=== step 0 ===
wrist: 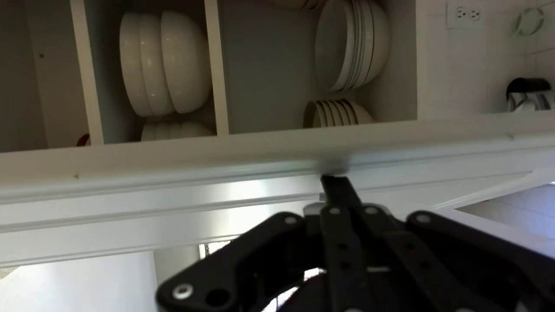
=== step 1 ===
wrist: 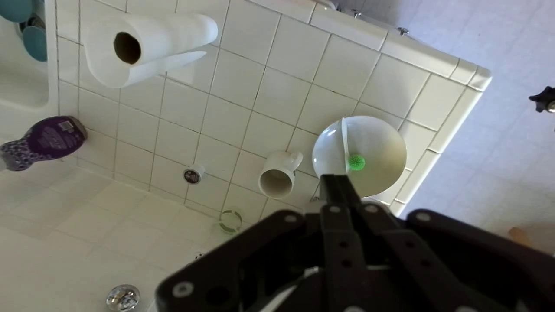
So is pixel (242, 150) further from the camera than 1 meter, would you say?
No

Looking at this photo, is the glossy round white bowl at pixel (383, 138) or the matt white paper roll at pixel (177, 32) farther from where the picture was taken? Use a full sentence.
Comparing the matt white paper roll at pixel (177, 32) and the glossy round white bowl at pixel (383, 138), the more distant object is the glossy round white bowl.

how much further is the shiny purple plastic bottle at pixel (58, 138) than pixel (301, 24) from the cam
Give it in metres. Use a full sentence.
Compared with pixel (301, 24), the shiny purple plastic bottle at pixel (58, 138) is farther from the lens by 0.144 meters.

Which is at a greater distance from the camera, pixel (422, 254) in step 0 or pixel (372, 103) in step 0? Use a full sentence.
Of pixel (422, 254) in step 0 and pixel (372, 103) in step 0, the more distant from the viewpoint is pixel (372, 103) in step 0.

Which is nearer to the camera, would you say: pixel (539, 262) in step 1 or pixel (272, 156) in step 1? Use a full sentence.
Measured from the camera, the closer of pixel (539, 262) in step 1 and pixel (272, 156) in step 1 is pixel (539, 262) in step 1.

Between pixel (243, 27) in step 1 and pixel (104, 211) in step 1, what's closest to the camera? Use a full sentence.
Checking pixel (243, 27) in step 1 against pixel (104, 211) in step 1, the one with less depth is pixel (243, 27) in step 1.

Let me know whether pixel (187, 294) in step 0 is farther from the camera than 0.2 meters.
No

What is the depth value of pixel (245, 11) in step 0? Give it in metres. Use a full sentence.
Measured from the camera, pixel (245, 11) in step 0 is 0.699 meters away.

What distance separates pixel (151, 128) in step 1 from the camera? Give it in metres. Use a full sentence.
The estimated depth of pixel (151, 128) in step 1 from the camera is 0.839 meters.

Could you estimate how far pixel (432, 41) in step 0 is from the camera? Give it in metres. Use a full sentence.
Seen from the camera, pixel (432, 41) in step 0 lies at a depth of 0.814 meters.

